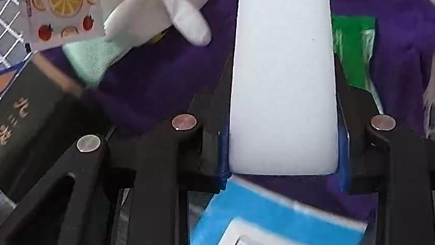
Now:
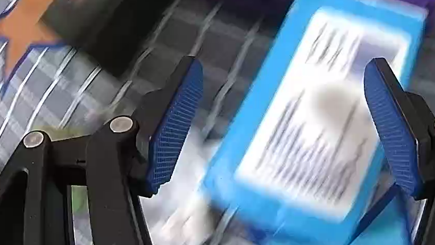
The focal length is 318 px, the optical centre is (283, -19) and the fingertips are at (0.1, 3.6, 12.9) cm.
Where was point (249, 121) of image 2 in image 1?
out of view
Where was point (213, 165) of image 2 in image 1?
out of view
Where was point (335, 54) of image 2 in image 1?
out of view
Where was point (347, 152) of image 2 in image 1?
out of view
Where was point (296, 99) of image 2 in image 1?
out of view
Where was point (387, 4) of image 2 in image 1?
[320, 215]
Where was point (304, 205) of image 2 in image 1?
out of view
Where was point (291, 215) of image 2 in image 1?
out of view
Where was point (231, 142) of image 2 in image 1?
out of view
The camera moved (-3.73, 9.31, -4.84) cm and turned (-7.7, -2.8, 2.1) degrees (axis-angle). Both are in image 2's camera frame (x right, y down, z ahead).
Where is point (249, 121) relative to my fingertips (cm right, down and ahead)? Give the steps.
Match in image 1: out of view, so can't triangulate
Estimated depth ≈ 16.7 cm
Right of the camera ≈ -2.0 cm
Down from the camera ≈ 8.0 cm
Offset = (right, down, depth) - fingertips = (-2.0, 8.0, 16.7) - (0.1, 3.6, 12.9) = (-2.1, 4.4, 3.8) cm
If I closed now, would that point be between the fingertips? no
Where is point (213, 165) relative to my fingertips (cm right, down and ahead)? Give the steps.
Match in image 1: out of view, so can't triangulate
Estimated depth ≈ 15.3 cm
Right of the camera ≈ -3.9 cm
Down from the camera ≈ 10.3 cm
Offset = (right, down, depth) - fingertips = (-3.9, 10.3, 15.3) - (0.1, 3.6, 12.9) = (-4.0, 6.7, 2.4) cm
If I closed now, would that point be between the fingertips? no
